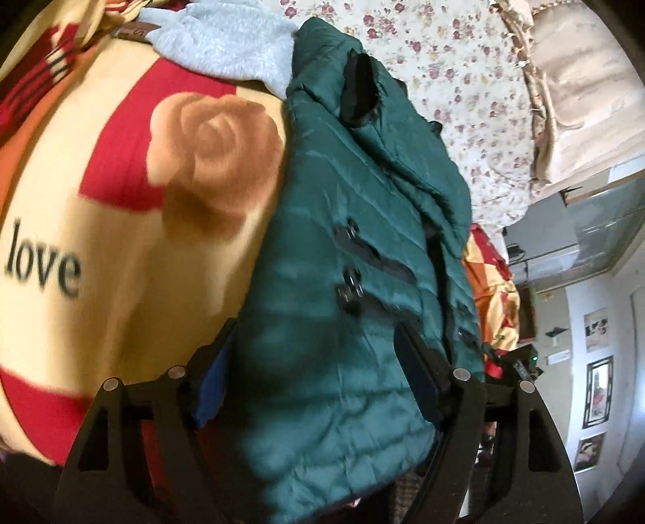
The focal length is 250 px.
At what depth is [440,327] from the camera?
0.222 meters

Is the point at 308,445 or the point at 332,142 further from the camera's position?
the point at 332,142

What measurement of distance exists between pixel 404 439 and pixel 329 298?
0.132 m

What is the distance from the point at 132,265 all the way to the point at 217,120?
4.77 inches

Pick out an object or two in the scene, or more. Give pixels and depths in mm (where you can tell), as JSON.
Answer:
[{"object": "light blue fleece garment", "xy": [226, 44]}, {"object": "dark green puffer jacket", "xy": [355, 282], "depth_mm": 150}]

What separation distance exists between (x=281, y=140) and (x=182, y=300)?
5.23 inches

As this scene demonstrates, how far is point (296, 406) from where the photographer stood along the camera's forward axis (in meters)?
0.094

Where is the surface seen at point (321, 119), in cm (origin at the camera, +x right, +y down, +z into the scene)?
(0.2, -11.5, 17.4)

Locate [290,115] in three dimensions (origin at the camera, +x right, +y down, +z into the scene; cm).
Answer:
(-2.3, -12.0, 17.5)

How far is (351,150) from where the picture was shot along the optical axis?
0.644 feet

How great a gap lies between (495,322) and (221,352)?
73.8cm

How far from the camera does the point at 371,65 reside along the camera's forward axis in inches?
7.31

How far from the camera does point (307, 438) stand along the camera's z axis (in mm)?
91

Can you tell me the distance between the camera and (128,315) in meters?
0.084

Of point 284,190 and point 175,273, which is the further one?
point 284,190

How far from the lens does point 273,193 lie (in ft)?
0.488

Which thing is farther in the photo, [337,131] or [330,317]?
[337,131]

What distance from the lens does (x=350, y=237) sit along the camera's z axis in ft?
0.526
